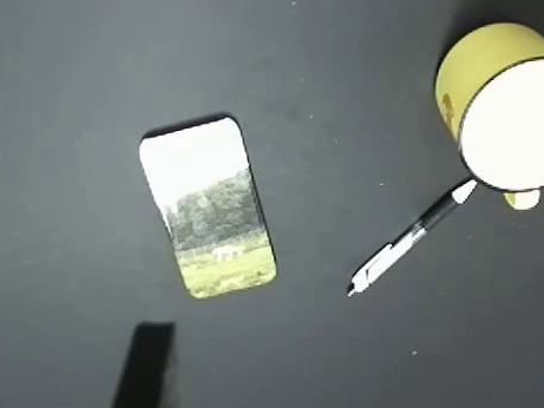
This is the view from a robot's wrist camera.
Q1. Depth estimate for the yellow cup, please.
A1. The yellow cup sits about 0.545 m away.

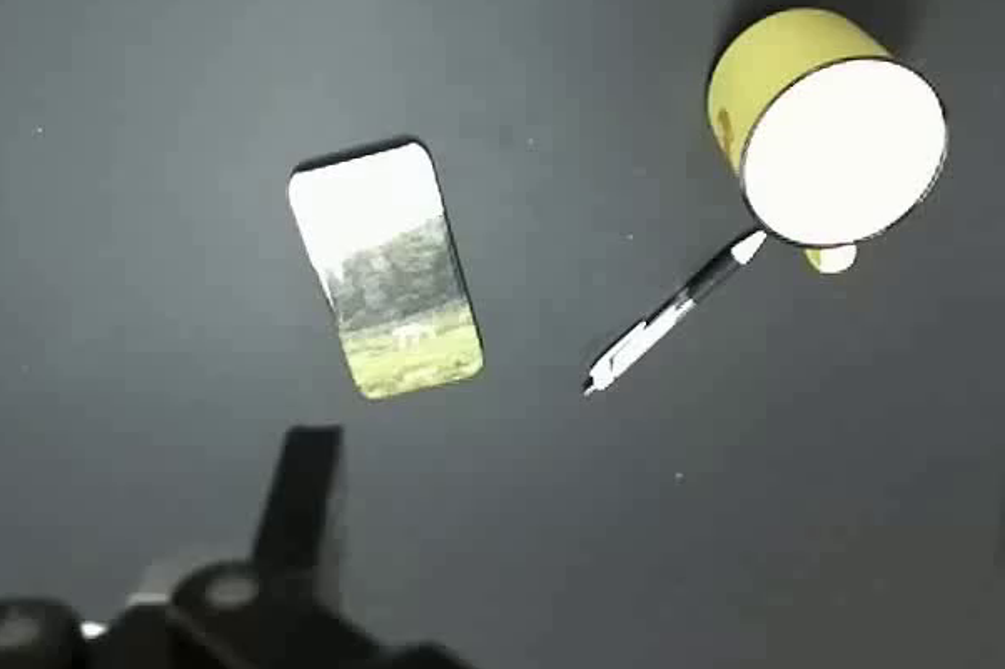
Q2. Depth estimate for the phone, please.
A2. The phone sits about 0.643 m away.

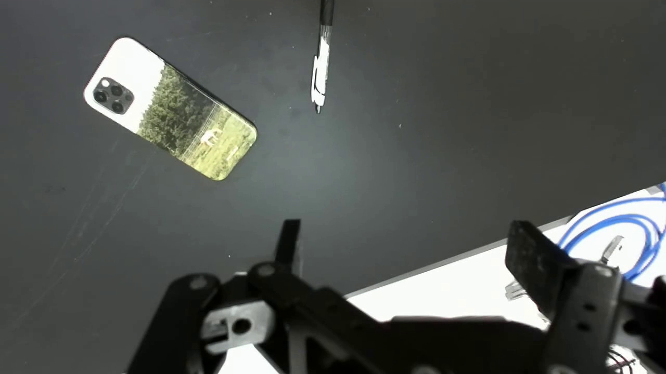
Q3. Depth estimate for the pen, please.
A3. The pen sits about 0.381 m away.

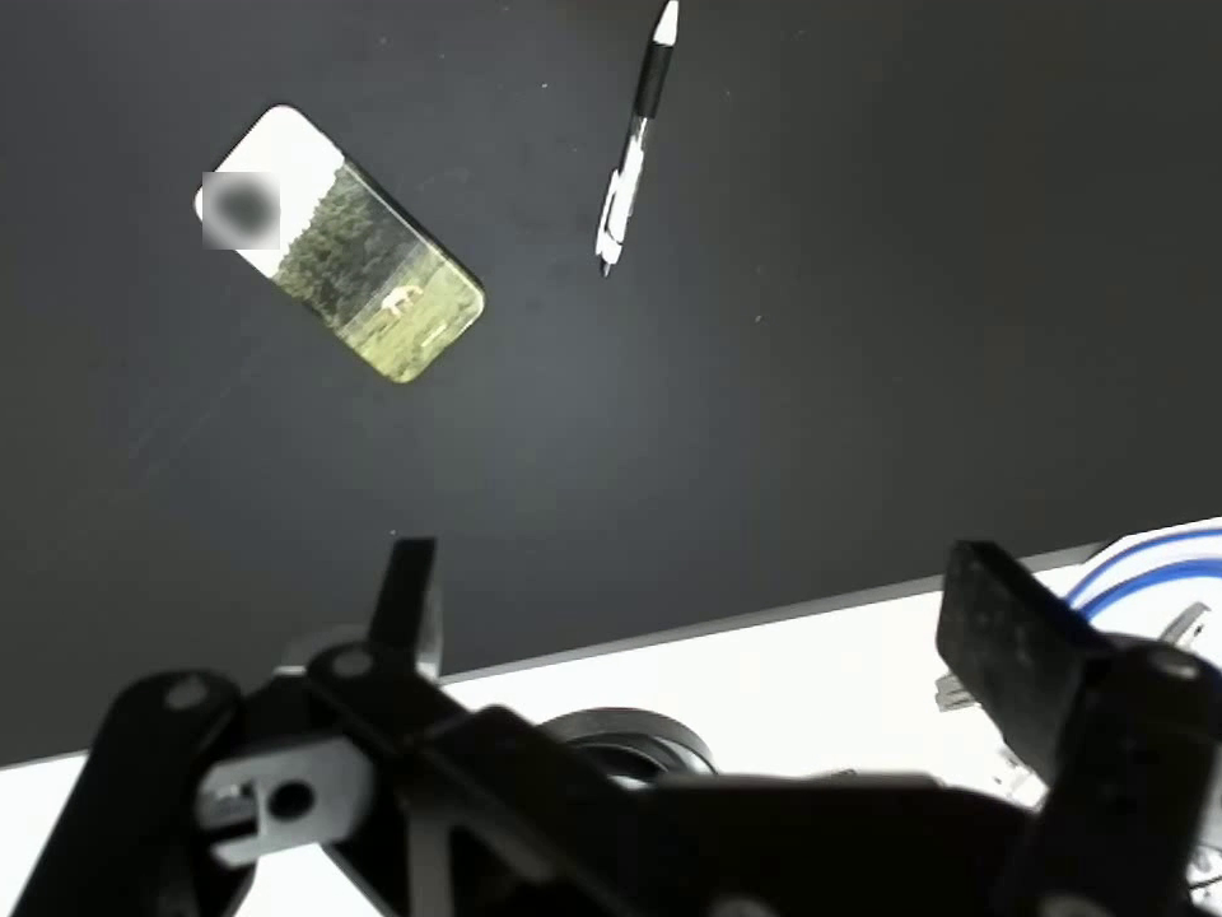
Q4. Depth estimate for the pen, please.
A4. The pen sits about 0.461 m away.

